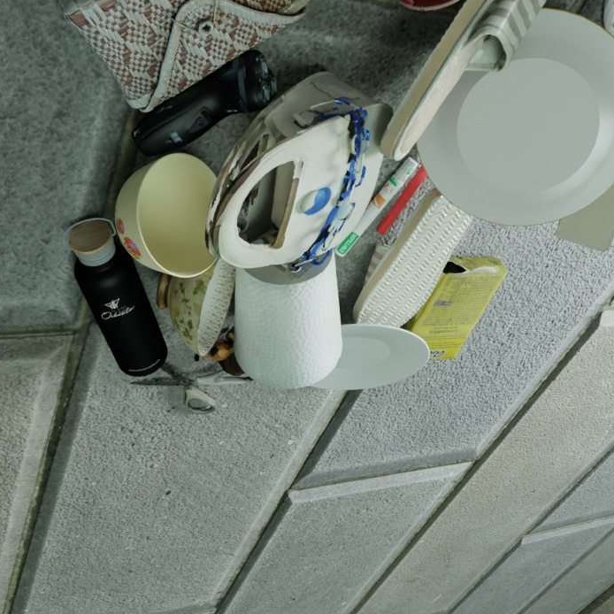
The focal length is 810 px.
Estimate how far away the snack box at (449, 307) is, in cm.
114.4
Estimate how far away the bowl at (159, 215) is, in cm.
79.4
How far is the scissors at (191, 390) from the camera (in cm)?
107.5
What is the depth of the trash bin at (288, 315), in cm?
92.8
